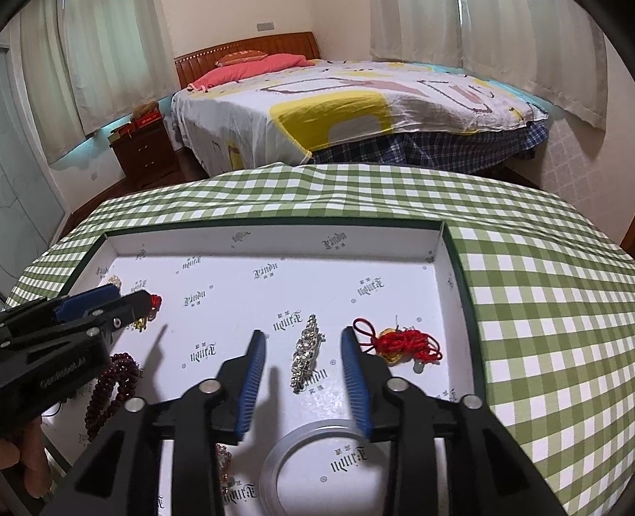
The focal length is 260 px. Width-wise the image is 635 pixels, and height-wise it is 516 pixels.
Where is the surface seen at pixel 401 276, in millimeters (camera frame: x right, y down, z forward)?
(59, 12, 173)

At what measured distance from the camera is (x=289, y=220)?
7.03 inches

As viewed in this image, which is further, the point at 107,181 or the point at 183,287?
the point at 107,181

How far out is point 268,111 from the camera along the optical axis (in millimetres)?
334

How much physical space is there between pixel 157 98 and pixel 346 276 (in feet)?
7.56

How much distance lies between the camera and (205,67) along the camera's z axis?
1.60 m

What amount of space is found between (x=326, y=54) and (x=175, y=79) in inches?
55.66

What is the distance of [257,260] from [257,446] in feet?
0.44

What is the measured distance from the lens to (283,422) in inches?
4.42

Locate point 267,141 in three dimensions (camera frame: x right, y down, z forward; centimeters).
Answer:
(-7.1, -17.3, 34.9)

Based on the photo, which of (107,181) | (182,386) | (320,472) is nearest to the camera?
(320,472)

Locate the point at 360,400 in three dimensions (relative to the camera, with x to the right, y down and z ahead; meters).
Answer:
(0.015, 0.046, 0.074)

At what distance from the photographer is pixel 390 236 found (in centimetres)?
17.2

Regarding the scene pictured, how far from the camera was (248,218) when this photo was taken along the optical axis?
0.18m

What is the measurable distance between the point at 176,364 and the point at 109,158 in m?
2.45

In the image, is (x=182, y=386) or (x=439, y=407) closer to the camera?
(x=439, y=407)

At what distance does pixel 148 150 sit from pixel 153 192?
1.64m

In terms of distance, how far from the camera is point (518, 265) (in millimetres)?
165

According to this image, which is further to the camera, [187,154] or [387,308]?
[187,154]

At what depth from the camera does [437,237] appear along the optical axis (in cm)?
16.5

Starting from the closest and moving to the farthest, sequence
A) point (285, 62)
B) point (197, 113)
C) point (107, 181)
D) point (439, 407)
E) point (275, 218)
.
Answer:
point (439, 407) → point (275, 218) → point (197, 113) → point (285, 62) → point (107, 181)

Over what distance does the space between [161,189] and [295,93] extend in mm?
305

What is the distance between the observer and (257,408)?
0.12 meters
